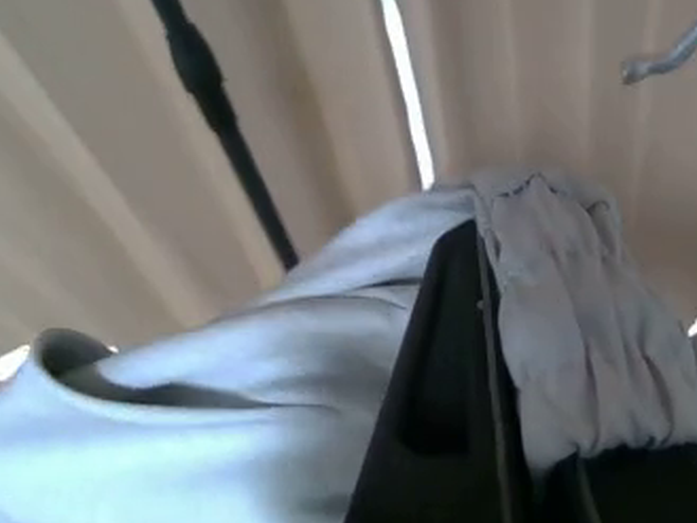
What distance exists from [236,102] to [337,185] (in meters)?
0.21

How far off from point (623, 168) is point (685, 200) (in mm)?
109

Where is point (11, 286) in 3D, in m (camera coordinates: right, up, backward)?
(-0.531, -0.041, -1.194)

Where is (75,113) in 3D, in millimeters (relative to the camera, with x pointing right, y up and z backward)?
(-299, 165, -824)

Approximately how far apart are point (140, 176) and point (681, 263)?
2.589 ft

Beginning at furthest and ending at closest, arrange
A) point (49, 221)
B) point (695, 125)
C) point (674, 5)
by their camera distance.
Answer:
point (49, 221) > point (695, 125) > point (674, 5)

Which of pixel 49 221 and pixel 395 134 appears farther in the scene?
pixel 49 221

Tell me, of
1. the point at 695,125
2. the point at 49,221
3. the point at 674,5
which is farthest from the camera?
the point at 49,221

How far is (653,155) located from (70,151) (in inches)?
28.45

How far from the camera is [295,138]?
89.7 centimetres

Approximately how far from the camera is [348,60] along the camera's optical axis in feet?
2.50

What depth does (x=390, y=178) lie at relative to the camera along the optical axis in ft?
2.97

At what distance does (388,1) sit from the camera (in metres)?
0.68

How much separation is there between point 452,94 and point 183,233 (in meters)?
0.45

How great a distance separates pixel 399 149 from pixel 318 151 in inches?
4.78

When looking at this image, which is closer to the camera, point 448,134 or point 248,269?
point 448,134

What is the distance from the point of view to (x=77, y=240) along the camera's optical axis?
1.09 meters

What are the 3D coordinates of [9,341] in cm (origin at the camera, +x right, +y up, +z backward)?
(-61.0, -14.7, -136.1)

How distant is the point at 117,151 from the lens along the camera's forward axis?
878mm

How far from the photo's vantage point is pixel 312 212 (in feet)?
3.29

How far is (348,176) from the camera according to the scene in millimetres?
957

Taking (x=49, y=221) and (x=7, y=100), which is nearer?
(x=7, y=100)

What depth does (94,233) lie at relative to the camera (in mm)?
1089
